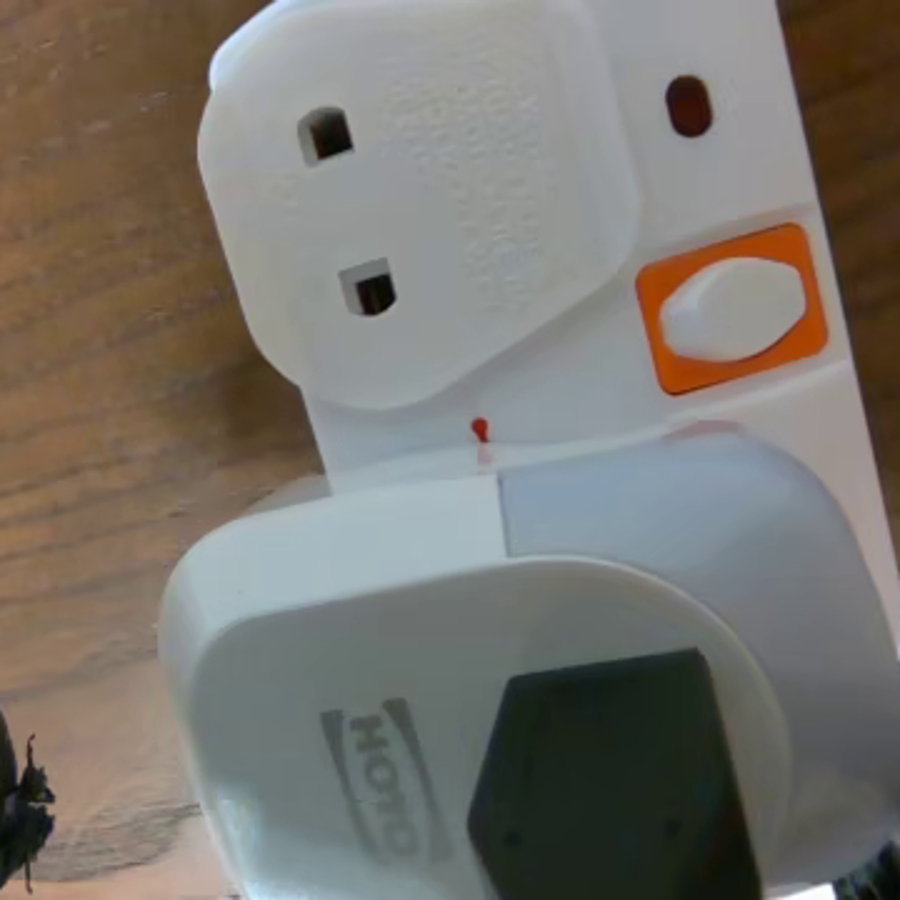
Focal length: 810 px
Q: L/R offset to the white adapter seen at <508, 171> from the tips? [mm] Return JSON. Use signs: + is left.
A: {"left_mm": -16}
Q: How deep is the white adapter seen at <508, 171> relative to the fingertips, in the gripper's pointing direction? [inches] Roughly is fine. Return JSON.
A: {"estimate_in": 1}
